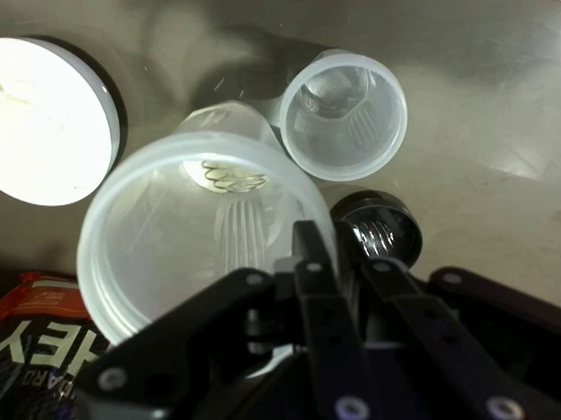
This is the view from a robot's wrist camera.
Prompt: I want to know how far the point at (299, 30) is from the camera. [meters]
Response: approximately 0.405 m

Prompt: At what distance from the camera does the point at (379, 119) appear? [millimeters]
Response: approximately 366 mm

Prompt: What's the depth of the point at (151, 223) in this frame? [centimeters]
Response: approximately 20.9 cm

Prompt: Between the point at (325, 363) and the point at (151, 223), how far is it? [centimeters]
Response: approximately 14.8 cm

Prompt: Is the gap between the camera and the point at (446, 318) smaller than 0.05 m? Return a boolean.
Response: false

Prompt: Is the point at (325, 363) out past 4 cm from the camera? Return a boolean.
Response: true

